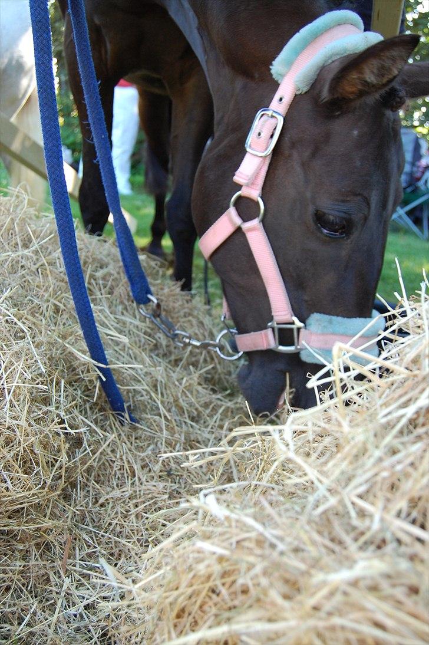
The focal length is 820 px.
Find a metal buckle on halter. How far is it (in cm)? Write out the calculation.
Position in the image: (273, 135)
Edges: (254, 155), (274, 109)
Span in pixels = sqrt((274 - 254)^2 + (155 - 109)^2) = 50 px
Actual span ≈ 6.4 cm
Depth = focal length * actual span / span in pixels = 820 * 6.4 / 50 = 105.0 cm
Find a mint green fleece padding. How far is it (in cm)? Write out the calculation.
Position in the image: (326, 52)
Edges: (272, 74), (362, 24)
Span in pixels = sqrt((362 - 272)^2 + (74 - 24)^2) = 103 px
Actual span ≈ 13.4 cm
Depth = focal length * actual span / span in pixels = 820 * 13.4 / 103 = 106.7 cm
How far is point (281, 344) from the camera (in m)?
1.111
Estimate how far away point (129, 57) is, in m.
1.435
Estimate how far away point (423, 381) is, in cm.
75.7
